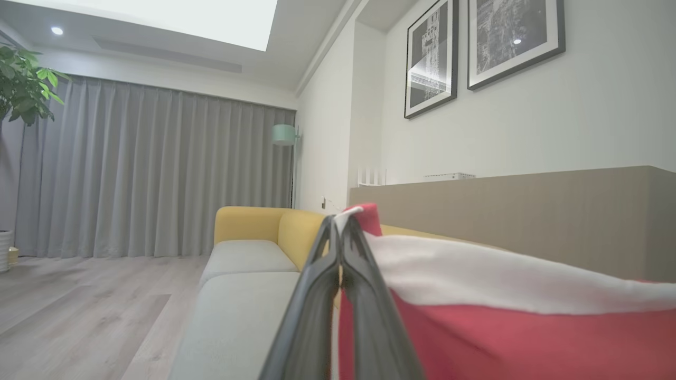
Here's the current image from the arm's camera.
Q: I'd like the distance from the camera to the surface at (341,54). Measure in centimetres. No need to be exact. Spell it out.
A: Two hundred twenty-one centimetres
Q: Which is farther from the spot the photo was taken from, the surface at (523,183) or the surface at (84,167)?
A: The surface at (84,167)
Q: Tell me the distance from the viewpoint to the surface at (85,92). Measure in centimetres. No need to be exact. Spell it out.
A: Two hundred eighty-three centimetres
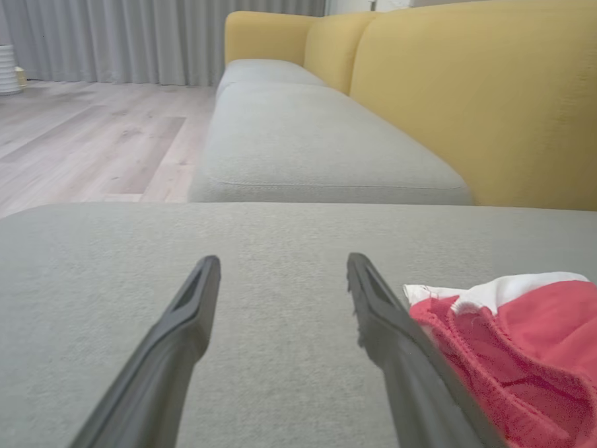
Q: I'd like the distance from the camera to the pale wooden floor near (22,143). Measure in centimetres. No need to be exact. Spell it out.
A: One hundred fifty-five centimetres
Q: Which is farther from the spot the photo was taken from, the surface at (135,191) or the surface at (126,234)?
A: The surface at (135,191)
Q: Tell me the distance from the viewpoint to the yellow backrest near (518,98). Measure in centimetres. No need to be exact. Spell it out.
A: Sixty-two centimetres
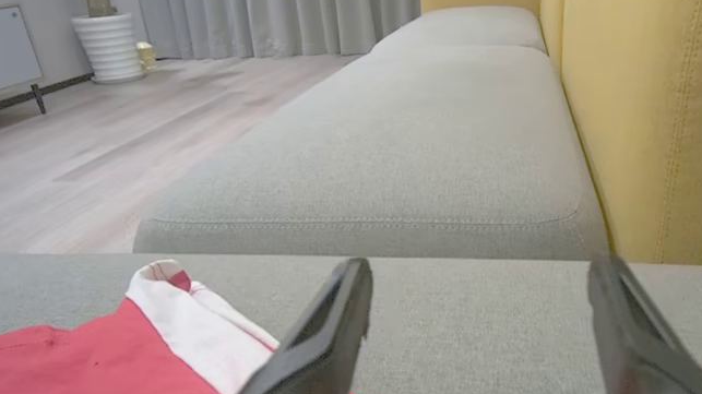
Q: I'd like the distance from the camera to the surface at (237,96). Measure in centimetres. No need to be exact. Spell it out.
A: Two hundred ninety centimetres
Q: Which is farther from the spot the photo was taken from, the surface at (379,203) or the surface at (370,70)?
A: The surface at (370,70)
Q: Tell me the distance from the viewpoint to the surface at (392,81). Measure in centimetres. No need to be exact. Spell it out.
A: One hundred five centimetres
